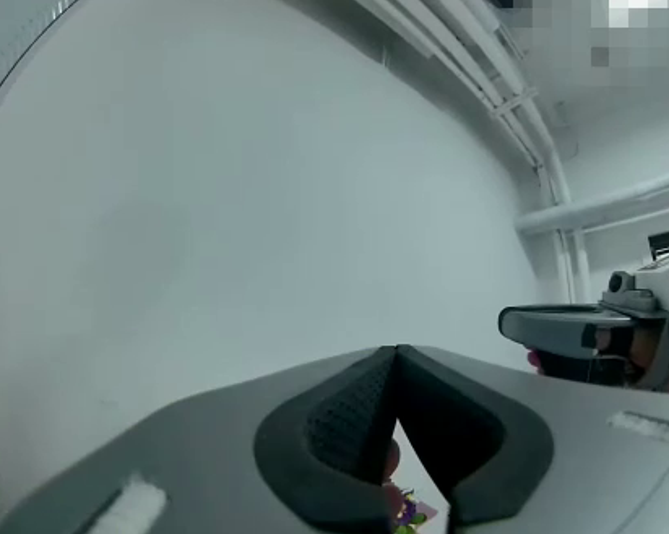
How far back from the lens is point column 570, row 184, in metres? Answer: 1.465 metres
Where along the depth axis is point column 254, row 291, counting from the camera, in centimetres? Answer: 68.4 centimetres
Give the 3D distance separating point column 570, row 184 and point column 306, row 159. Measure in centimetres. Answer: 232.9 centimetres
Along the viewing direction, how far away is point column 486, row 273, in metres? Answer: 1.295 metres
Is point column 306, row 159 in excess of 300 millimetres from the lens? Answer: Yes
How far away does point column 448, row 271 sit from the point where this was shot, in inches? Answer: 44.1 inches
